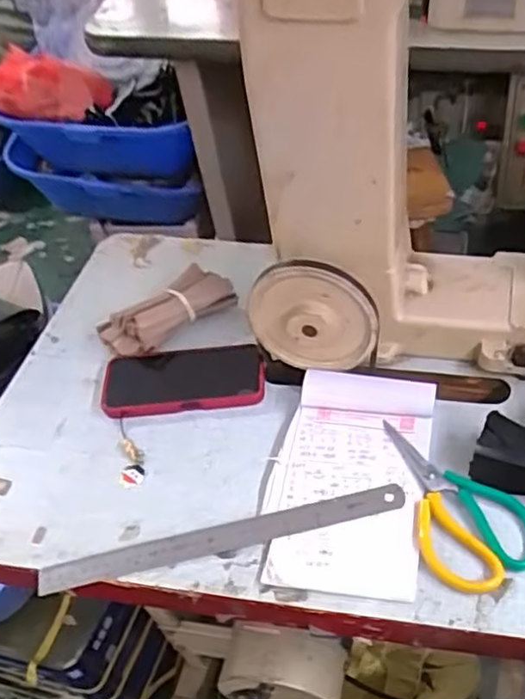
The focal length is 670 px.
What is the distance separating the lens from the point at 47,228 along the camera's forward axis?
8.099 feet

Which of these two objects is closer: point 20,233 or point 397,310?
point 397,310

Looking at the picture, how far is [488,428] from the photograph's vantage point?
0.59m

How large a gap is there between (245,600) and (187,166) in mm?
1409

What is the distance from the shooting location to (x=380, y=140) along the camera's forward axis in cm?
57.3

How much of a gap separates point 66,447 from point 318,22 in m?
0.44

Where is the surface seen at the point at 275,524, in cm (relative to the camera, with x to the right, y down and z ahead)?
(1.1, 16.0, 59.0)

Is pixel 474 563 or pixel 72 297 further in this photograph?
pixel 72 297

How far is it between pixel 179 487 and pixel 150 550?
0.07 m

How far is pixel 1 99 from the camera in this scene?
1802mm

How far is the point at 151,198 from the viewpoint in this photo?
1.89 meters

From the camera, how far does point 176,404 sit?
709 millimetres

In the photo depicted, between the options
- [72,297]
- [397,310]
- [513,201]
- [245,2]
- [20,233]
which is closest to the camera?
[245,2]

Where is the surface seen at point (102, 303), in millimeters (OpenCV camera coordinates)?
(-186, -45, 867)

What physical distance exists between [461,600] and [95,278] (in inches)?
23.73

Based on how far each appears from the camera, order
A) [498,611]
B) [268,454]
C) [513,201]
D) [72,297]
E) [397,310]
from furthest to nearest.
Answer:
[513,201] → [72,297] → [397,310] → [268,454] → [498,611]

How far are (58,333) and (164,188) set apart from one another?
1095mm

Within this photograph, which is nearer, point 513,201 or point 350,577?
point 350,577

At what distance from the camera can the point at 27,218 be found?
99.16 inches

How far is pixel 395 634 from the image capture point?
0.52m

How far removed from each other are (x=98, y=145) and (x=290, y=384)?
4.304 feet

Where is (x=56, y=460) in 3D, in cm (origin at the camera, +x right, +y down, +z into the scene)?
(-20.1, 11.5, 68.9)

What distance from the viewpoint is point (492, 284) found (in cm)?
74.2
